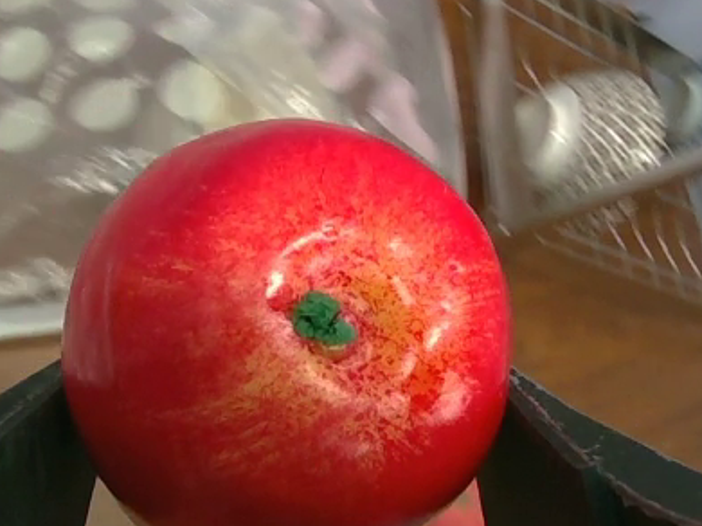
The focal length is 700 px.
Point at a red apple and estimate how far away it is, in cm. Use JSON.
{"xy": [290, 339], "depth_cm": 9.3}
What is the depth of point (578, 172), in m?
0.453
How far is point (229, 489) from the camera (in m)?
0.093
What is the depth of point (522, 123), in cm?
48.7
